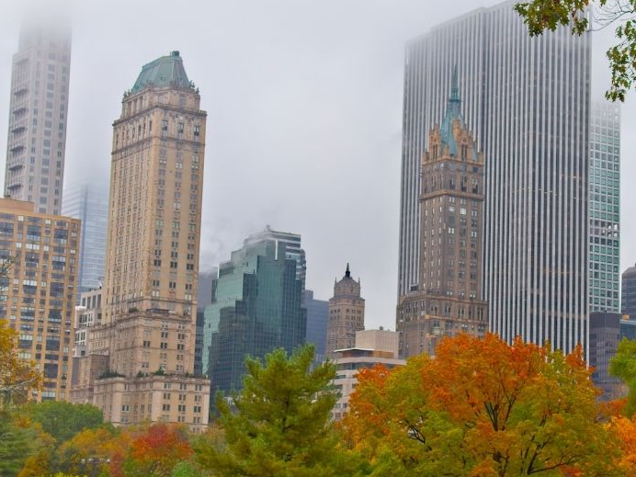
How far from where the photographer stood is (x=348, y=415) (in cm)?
6104

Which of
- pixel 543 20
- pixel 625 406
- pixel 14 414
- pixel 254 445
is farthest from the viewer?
pixel 625 406

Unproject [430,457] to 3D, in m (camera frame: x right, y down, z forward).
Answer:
(3.83, 7.44, 42.93)

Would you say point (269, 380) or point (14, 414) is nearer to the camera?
point (269, 380)

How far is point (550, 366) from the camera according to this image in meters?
46.7

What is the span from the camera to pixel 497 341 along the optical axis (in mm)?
47395

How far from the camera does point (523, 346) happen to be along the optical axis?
46.8 metres

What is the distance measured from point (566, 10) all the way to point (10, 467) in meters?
66.8

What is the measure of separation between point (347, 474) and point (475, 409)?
24.2ft

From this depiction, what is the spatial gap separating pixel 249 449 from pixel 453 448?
276 inches

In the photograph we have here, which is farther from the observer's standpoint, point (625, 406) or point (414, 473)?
point (625, 406)

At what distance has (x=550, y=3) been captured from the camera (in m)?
16.7

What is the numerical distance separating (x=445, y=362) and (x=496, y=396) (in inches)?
94.6

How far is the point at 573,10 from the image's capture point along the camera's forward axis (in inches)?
670

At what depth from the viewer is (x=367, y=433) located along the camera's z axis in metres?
52.6

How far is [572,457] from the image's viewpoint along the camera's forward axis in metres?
43.8

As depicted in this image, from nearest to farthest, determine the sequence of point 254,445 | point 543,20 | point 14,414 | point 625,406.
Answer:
point 543,20 < point 254,445 < point 14,414 < point 625,406

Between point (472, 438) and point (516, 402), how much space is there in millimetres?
4374

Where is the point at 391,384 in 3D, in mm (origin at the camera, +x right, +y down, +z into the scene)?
(3178, 6341, 54853)

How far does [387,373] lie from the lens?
64.3m

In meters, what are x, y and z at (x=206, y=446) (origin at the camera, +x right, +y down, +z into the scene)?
(-3.62, 6.77, 41.56)

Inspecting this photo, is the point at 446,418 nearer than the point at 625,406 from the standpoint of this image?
Yes

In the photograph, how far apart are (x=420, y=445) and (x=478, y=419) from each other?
255cm
